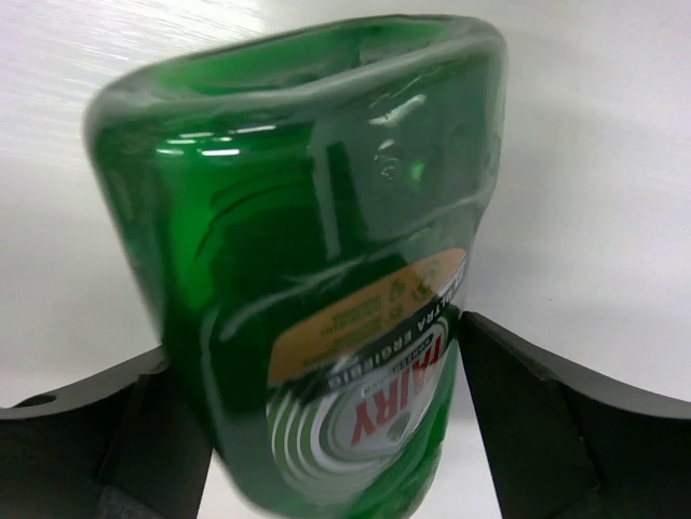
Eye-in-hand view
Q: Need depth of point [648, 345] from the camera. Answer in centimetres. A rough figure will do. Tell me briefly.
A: The camera depth at point [648, 345] is 18 cm.
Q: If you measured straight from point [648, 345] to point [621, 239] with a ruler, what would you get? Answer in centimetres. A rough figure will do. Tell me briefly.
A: The straight-line distance between point [648, 345] and point [621, 239] is 6 cm.
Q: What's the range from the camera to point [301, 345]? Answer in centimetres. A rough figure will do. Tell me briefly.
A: The camera is separated from point [301, 345] by 10 cm.
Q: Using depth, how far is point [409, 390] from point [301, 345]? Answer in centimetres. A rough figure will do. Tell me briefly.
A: As the crow flies, point [409, 390] to point [301, 345] is 4 cm.
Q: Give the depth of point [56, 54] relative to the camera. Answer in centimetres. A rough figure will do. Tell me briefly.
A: Measured from the camera, point [56, 54] is 11 cm away.
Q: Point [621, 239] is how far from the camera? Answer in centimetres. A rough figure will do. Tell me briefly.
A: Point [621, 239] has a depth from the camera of 15 cm.
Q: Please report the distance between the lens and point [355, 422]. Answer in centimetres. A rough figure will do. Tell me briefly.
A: Point [355, 422] is at a depth of 12 cm.
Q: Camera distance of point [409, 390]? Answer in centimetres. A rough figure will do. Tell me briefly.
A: Looking through the camera, point [409, 390] is about 13 cm away.
